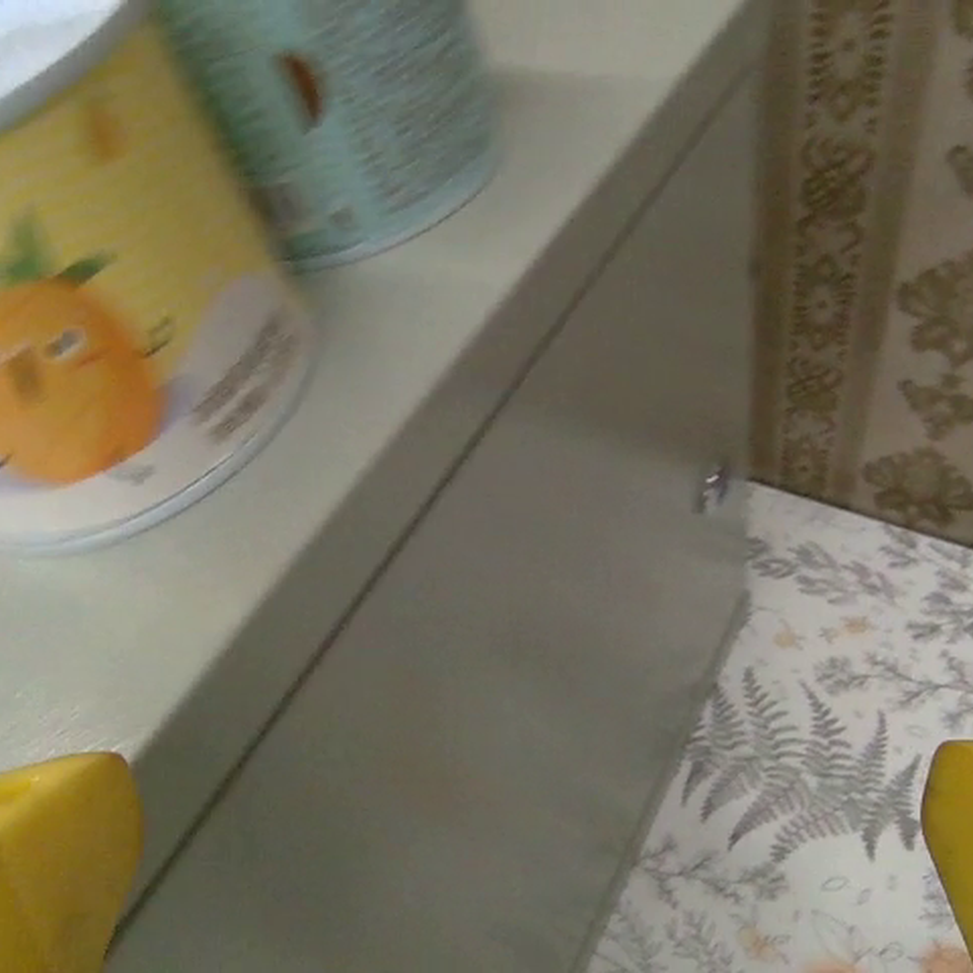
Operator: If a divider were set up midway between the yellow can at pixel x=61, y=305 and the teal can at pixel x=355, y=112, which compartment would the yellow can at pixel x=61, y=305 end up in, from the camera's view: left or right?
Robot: Left
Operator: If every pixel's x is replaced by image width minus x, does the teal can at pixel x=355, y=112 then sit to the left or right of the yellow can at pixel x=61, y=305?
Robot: Left
